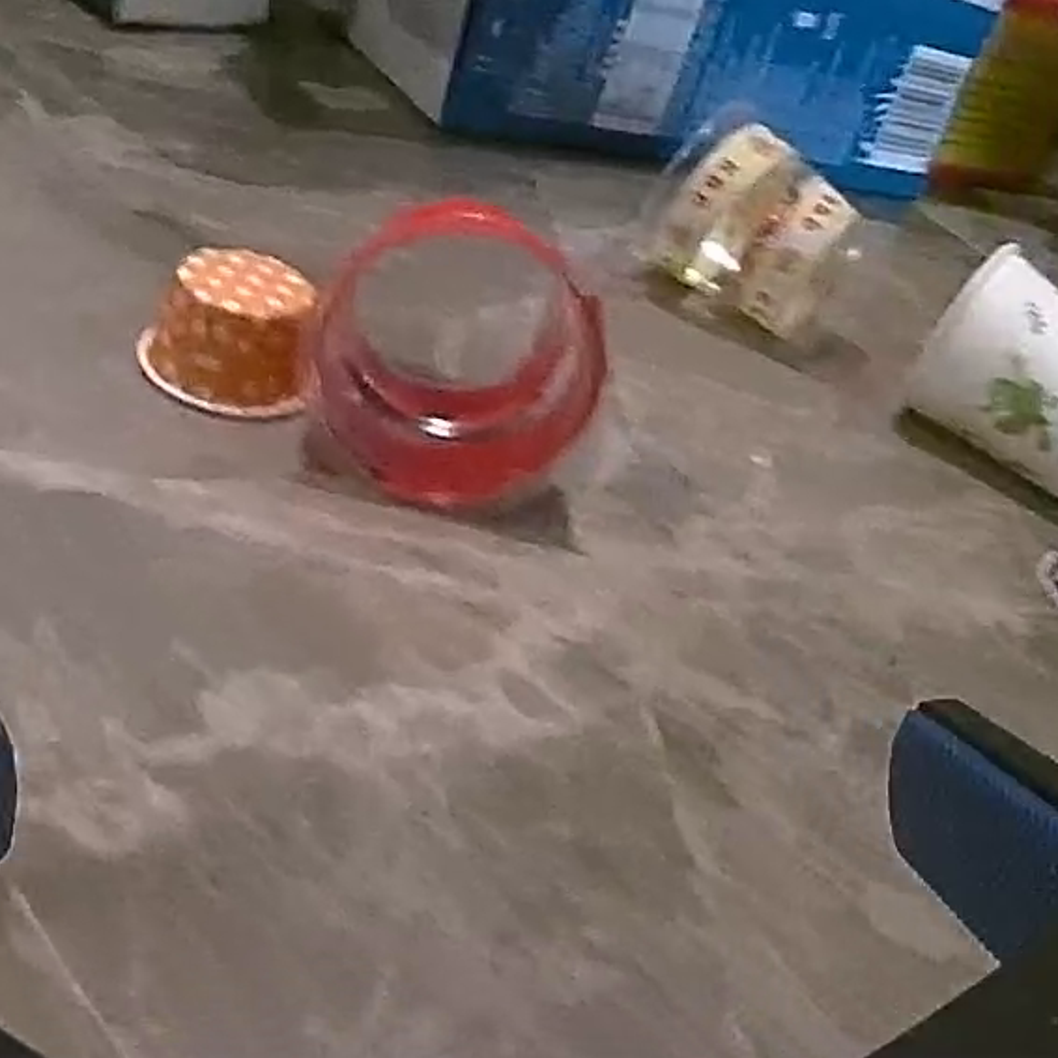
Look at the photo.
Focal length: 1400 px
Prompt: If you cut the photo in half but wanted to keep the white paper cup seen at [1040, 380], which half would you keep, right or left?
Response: right

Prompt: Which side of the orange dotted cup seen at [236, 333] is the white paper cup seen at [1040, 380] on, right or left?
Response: right

